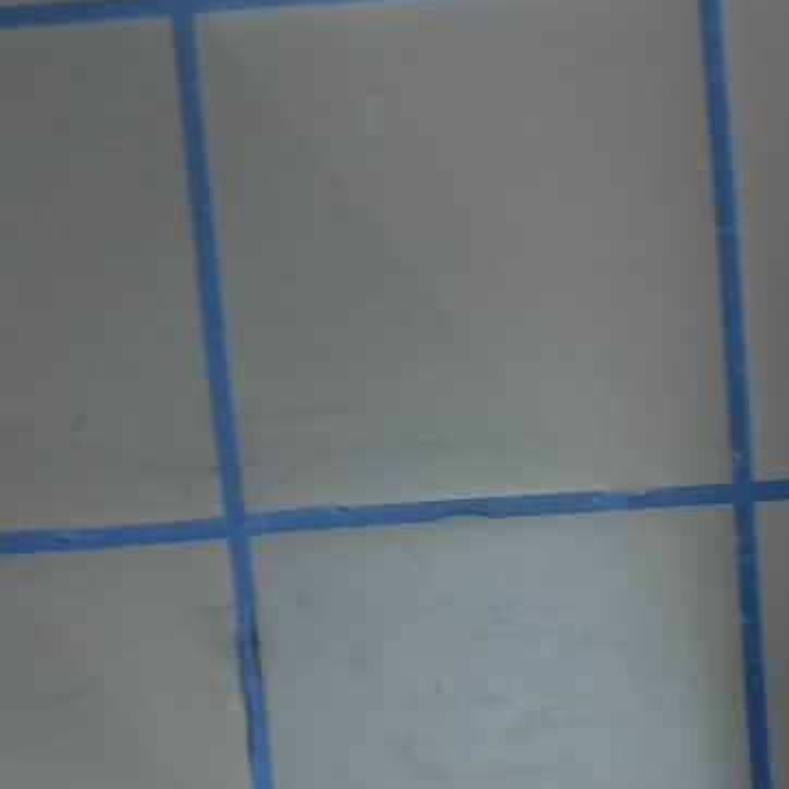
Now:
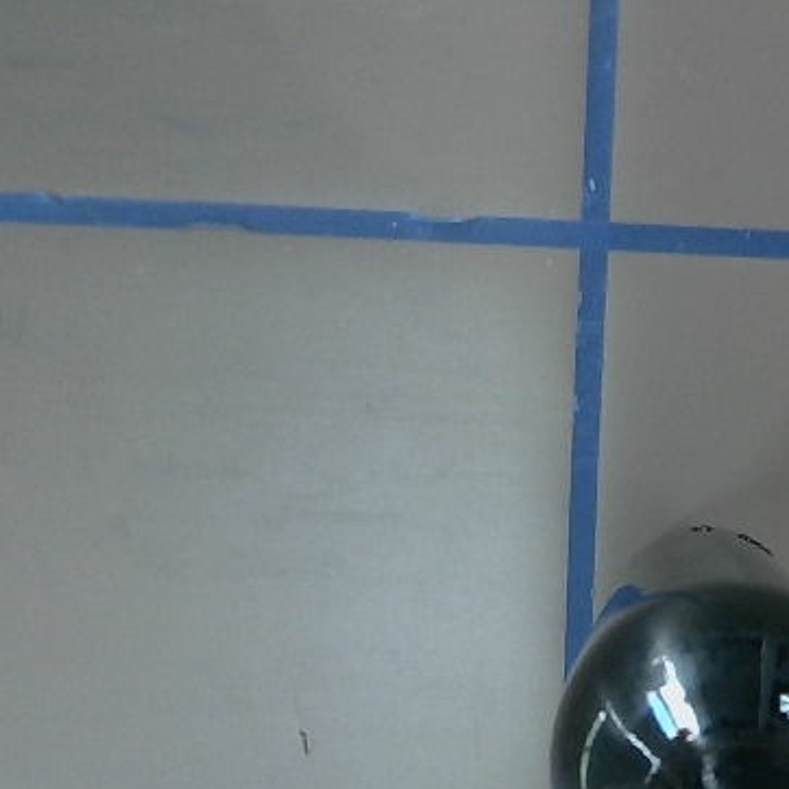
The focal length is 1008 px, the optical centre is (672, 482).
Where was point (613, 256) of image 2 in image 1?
[758, 506]
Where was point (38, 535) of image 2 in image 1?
[341, 762]
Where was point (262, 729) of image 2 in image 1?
out of view
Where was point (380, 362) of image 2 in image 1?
[592, 604]
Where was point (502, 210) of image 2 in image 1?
[674, 482]
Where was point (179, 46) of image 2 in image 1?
[428, 392]
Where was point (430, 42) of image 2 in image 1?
[611, 369]
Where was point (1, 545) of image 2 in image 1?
[313, 773]
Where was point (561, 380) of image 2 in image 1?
[729, 602]
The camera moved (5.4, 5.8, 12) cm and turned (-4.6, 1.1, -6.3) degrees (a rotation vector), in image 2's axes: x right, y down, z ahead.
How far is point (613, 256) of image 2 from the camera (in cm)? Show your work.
Match in image 1: (758, 506)
Lens distortion: small
Corrected for the turn = (758, 506) rotated by (4.6, -1.1, 6.3) degrees = (740, 433)
Parallax in y = 433 − 256 = 177 px
Pixels from centre = 433 − 482 = -49 px
Depth = (focal length × move down − pixels from centre × move ahead) / parallax = (1008 × 5.8 − (-49) × 12) / 177 = (5846.4 − (-588)) / 177 = 6434.4 / 177 = 36.4 cm
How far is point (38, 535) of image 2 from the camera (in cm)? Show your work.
Match in image 1: (341, 762)
Lens distortion: small
Corrected for the turn = (341, 762) rotated by (4.6, -1.1, 6.3) degrees = (301, 640)
Parallax in x = 301 − 38 = 263 px
Pixels from centre = 301 − 672 = -371 px
Depth = (focal length × move right − pixels from centre × move ahead) / parallax = (1008 × 5.4 − (-371) × 12) / 263 = (5443.2 − (-4452)) / 263 = 9895.2 / 263 = 37.6 cm
